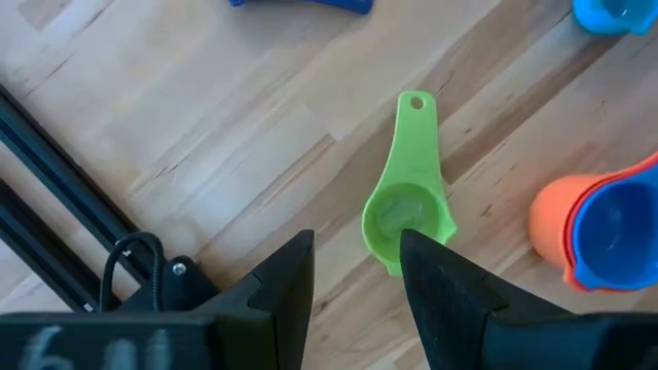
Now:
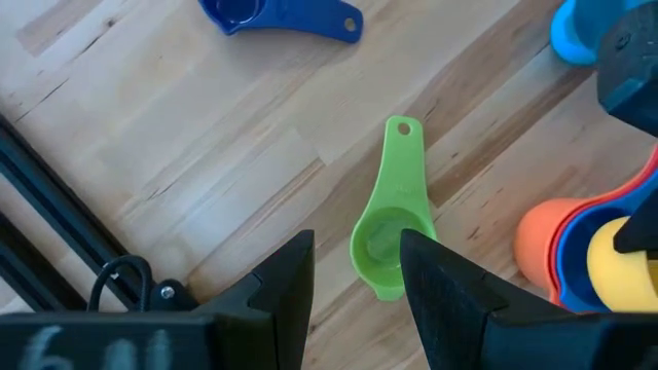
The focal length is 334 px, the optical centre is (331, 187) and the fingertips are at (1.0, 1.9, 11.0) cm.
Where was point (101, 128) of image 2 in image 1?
[107, 105]
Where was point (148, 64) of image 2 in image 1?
[154, 38]
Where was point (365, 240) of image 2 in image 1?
[377, 217]
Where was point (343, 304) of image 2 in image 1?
[355, 281]
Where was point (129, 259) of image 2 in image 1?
[139, 236]
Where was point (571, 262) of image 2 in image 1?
[588, 239]
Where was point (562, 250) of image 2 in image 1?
[579, 227]
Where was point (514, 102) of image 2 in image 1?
[531, 75]
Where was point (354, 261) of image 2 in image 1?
[365, 238]
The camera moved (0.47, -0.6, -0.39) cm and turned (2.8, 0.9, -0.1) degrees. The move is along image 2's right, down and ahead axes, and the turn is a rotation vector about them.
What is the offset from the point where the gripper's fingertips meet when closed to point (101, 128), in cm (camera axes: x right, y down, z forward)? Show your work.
In image 1: (107, 105)
Lens distortion: small
Corrected for the turn = (107, 105) rotated by (-2.8, -0.9, 0.1) degrees = (102, 121)
Parallax in y = 121 − 128 = -7 px, too small to triangulate
Estimated depth ≈ 27.4 cm
Right of the camera ≈ -19.1 cm
Down from the camera ≈ -4.9 cm
From the fingertips = (right, down, depth) − fingertips = (-19.1, -4.9, 27.4) − (1.0, 1.9, 11.0) = (-20.1, -6.8, 16.4) cm
Between the fingers? no
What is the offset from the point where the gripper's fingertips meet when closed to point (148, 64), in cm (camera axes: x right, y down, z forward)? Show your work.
In image 1: (154, 38)
Lens distortion: small
Corrected for the turn = (154, 38) rotated by (-2.8, -0.9, 0.1) degrees = (151, 56)
Parallax in y = 56 − 64 = -8 px, too small to triangulate
Estimated depth ≈ 27.3 cm
Right of the camera ≈ -15.1 cm
Down from the camera ≈ -10.2 cm
From the fingertips = (right, down, depth) − fingertips = (-15.1, -10.2, 27.3) − (1.0, 1.9, 11.0) = (-16.1, -12.1, 16.3) cm
Between the fingers? no
